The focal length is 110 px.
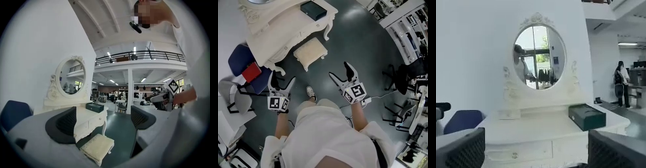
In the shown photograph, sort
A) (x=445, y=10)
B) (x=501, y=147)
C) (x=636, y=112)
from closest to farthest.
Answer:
(x=501, y=147) < (x=445, y=10) < (x=636, y=112)

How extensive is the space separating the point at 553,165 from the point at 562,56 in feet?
2.66

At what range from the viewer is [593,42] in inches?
158.76

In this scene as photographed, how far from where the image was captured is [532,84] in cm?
96.9

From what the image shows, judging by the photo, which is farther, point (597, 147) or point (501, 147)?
point (501, 147)

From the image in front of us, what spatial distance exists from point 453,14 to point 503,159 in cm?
127.6

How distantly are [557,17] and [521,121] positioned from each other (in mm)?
921

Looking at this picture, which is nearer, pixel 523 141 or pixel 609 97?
pixel 523 141

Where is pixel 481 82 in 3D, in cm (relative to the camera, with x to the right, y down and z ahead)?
(-51.4, -0.4, 91.8)

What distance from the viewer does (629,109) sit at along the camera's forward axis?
10.110 ft

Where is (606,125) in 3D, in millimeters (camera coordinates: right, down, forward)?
(374, 241, 603)

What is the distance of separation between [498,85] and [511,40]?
0.40m

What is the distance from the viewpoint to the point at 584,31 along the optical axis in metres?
0.98

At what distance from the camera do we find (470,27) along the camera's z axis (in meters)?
0.85

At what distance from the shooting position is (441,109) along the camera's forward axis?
189mm

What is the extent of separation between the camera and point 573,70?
37.98 inches

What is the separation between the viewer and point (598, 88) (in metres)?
4.18

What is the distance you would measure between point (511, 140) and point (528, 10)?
3.305 feet

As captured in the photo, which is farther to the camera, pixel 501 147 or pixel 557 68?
pixel 557 68

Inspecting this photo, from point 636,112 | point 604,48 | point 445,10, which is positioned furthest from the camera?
point 604,48

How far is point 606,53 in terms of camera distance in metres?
4.12

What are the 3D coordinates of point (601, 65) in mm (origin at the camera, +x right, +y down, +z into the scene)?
(2322, -685, 4132)

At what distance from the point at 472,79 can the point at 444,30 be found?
564mm
